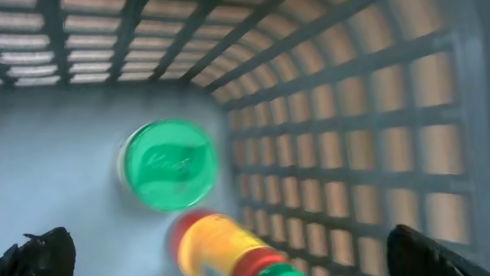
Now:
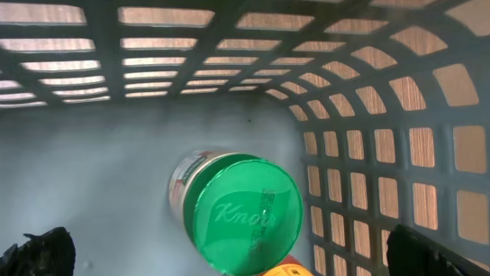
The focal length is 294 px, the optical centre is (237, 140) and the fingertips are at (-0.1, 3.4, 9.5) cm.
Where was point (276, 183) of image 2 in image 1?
[192, 139]
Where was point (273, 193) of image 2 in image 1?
[191, 147]
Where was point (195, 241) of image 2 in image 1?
[131, 182]
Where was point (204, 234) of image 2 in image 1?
[136, 176]
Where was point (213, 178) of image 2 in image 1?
[142, 133]
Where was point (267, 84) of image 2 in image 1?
[191, 70]
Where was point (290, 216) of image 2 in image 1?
[206, 165]
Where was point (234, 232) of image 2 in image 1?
[161, 176]
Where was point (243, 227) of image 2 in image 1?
[169, 172]
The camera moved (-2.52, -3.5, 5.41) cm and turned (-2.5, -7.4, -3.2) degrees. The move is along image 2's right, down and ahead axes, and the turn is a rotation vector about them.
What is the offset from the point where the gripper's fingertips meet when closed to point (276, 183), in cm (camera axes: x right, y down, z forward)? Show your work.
Same point in image 1: (192, 139)
Lens distortion: small
Corrected for the turn = (192, 139) rotated by (2.5, 7.4, 3.2) degrees = (231, 125)
Shift in y = 125 - 183 = -58 px
Pixels from centre = 125 - 140 = -15 px
Depth = (focal length * move down - pixels from centre * move ahead) / shift = (294 * (-3.5) - (-15) * 5.41) / (-58) = (-1029 - (-81.15)) / (-58) = -947.85 / (-58) = 16.3 cm
Right of the camera = (x - centre x) * depth / focal length = (276 - 237) * 16.3 / 294 = 2.2 cm
Down from the camera = (y - centre y) * depth / focal length = (183 - 140) * 16.3 / 294 = 2.4 cm
Offset = (right, down, depth) - fingertips = (2.2, 2.4, 16.3) - (-0.1, 3.4, 9.5) = (2.3, -1.0, 6.8) cm
Between the fingers? no
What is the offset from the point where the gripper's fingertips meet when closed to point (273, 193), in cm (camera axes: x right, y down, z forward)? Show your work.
Same point in image 1: (191, 147)
Lens distortion: small
Corrected for the turn = (191, 147) rotated by (2.5, 7.4, 3.2) degrees = (229, 133)
Shift in y = 133 - 193 = -60 px
Pixels from centre = 133 - 140 = -7 px
Depth = (focal length * move down - pixels from centre * move ahead) / shift = (294 * (-3.5) - (-7) * 5.41) / (-60) = (-1029 - (-37.87)) / (-60) = -991.13 / (-60) = 16.5 cm
Right of the camera = (x - centre x) * depth / focal length = (273 - 237) * 16.5 / 294 = 2.0 cm
Down from the camera = (y - centre y) * depth / focal length = (193 - 140) * 16.5 / 294 = 3.0 cm
Offset = (right, down, depth) - fingertips = (2.0, 3.0, 16.5) - (-0.1, 3.4, 9.5) = (2.1, -0.4, 7.0) cm
Between the fingers? no
